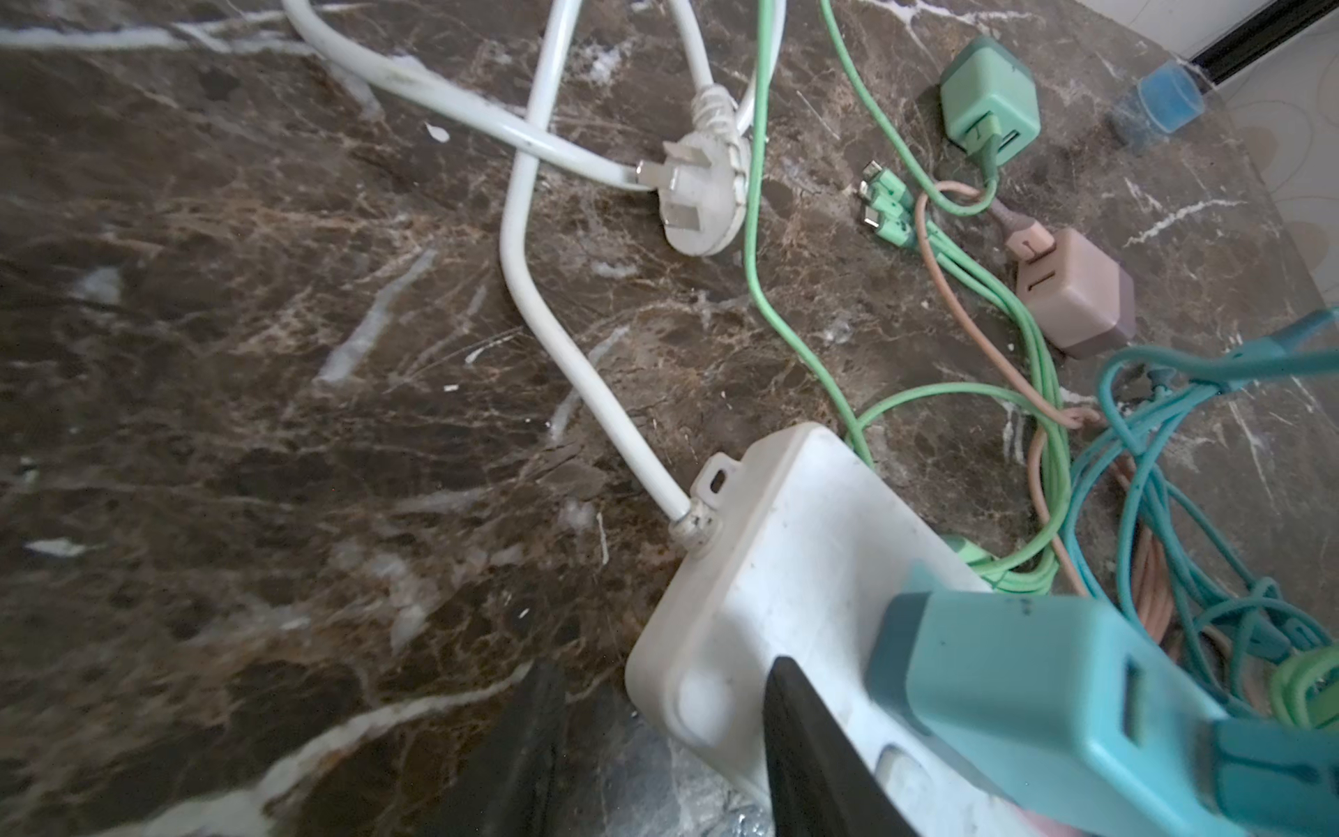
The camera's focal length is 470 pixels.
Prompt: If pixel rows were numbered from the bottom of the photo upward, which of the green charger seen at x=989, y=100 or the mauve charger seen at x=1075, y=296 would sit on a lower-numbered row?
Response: The mauve charger.

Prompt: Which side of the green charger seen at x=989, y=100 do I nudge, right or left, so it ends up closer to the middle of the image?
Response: Right.

